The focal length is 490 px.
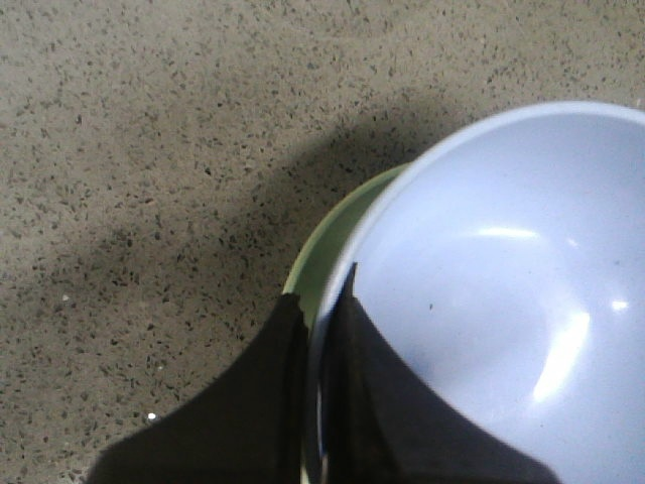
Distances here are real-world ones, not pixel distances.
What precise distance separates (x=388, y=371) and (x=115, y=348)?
0.454 ft

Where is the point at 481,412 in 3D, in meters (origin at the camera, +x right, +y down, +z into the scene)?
(0.050, 0.062, 0.159)

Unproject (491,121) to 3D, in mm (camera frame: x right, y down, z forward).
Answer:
(42, -25, 125)

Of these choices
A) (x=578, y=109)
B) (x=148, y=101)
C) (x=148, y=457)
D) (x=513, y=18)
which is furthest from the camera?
(x=513, y=18)

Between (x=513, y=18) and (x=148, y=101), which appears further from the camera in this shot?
(x=513, y=18)

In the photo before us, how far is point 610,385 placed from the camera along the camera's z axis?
0.160 metres

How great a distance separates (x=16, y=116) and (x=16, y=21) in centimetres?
3.9

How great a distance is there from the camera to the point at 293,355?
0.095 meters

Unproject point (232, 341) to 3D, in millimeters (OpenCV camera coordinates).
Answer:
(-36, 48, 196)

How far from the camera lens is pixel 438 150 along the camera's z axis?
12.3cm

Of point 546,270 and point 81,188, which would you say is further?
point 81,188

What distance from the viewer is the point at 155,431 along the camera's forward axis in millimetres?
62

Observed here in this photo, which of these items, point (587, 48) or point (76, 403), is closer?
point (76, 403)

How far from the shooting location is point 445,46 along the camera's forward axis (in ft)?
0.784

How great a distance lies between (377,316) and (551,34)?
0.625 ft

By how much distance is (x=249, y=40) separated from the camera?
0.217 metres

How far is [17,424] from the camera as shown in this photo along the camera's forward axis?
175mm

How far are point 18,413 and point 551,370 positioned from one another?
18.4cm

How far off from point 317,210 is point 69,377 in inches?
4.47

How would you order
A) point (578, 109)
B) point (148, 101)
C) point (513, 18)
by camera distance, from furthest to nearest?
1. point (513, 18)
2. point (148, 101)
3. point (578, 109)

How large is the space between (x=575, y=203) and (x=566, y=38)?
143 mm

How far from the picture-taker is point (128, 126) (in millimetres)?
199

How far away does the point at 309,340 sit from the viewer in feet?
0.360
